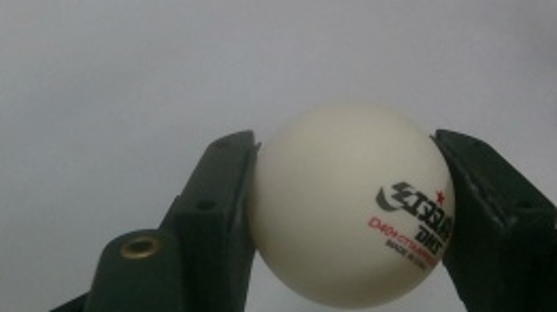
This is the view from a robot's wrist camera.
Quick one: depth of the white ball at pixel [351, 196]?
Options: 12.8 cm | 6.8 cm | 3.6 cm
6.8 cm
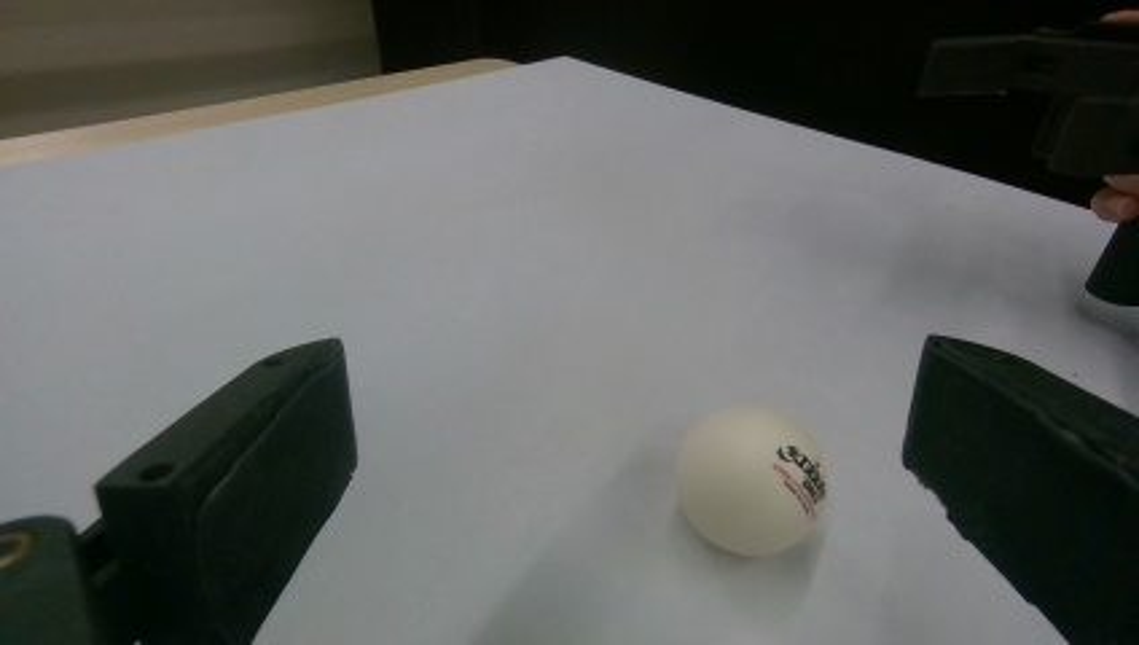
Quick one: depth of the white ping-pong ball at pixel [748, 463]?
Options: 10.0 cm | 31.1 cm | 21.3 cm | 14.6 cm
14.6 cm
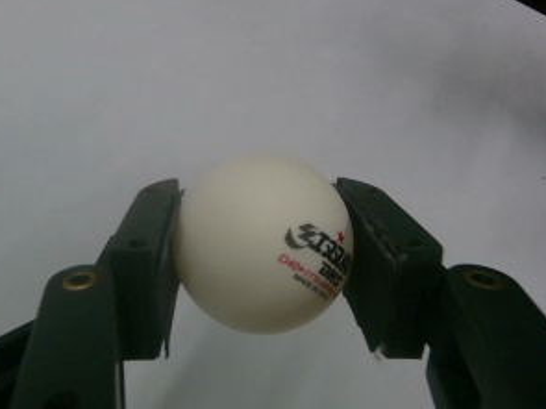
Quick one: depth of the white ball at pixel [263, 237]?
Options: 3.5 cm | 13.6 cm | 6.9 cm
6.9 cm
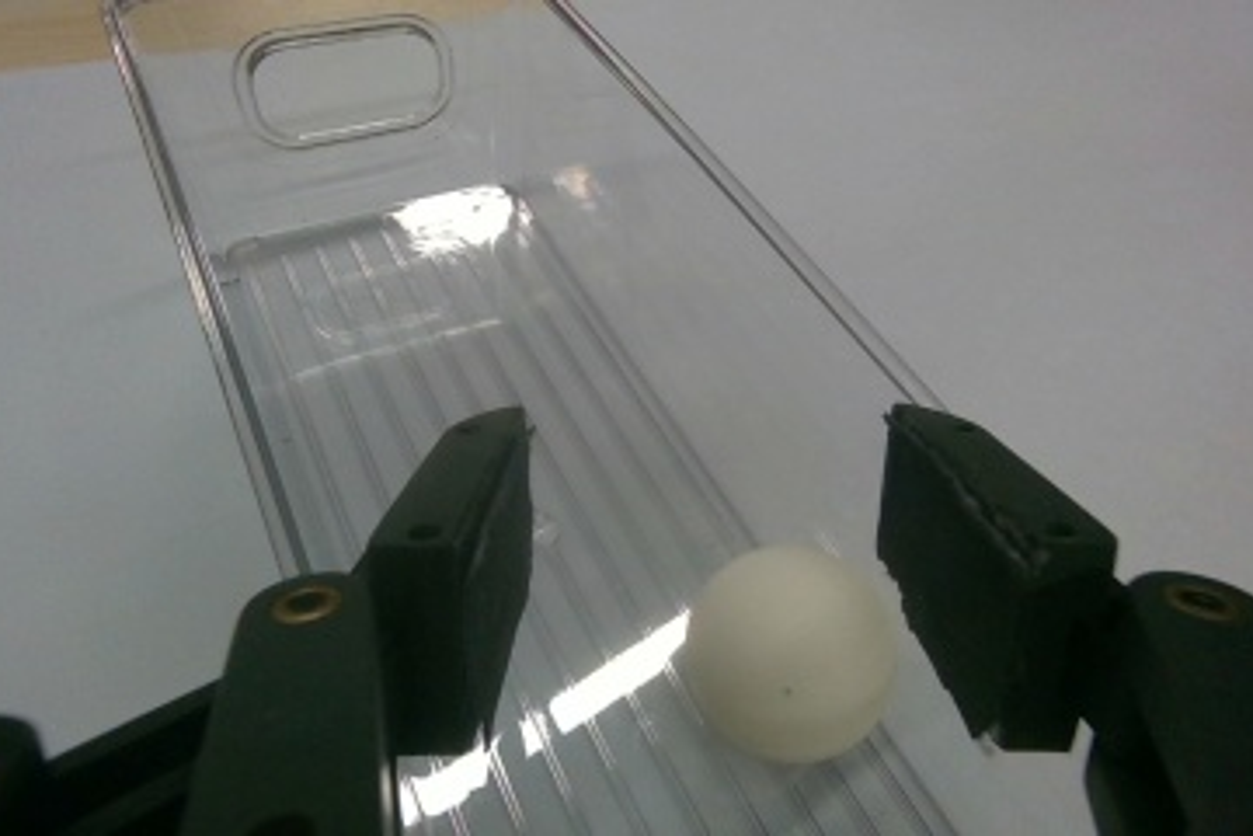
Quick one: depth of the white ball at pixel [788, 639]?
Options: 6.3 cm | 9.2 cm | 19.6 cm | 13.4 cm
13.4 cm
